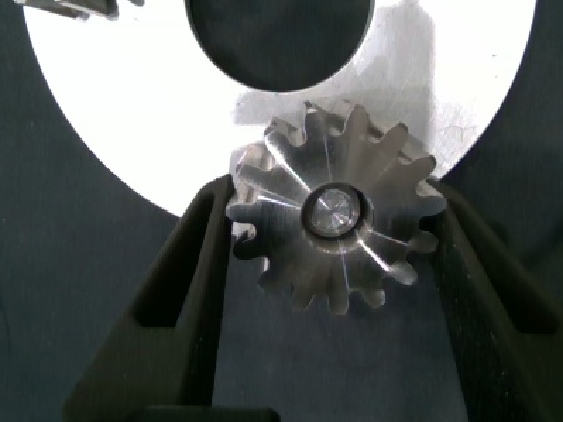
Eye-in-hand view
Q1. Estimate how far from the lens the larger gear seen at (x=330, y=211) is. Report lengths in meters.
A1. 0.102 m

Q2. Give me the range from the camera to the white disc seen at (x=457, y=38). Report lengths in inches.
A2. 4.9 in

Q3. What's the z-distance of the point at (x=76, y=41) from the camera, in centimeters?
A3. 12.5 cm

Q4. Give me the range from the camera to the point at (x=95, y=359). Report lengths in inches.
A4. 2.8 in

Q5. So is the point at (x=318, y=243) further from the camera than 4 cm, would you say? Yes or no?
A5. Yes

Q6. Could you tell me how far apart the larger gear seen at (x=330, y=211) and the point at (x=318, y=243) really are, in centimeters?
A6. 0.8 cm

